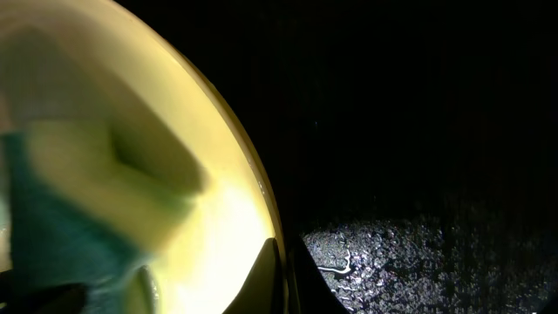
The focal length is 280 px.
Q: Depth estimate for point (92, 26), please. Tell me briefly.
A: Somewhere near 99 millimeters.
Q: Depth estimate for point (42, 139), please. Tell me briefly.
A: Somewhere near 117 millimeters.
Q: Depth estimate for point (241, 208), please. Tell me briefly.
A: Somewhere near 102 millimeters.
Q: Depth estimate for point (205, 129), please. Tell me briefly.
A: Somewhere near 98 millimeters.
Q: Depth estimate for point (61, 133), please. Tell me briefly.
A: Somewhere near 115 millimeters.
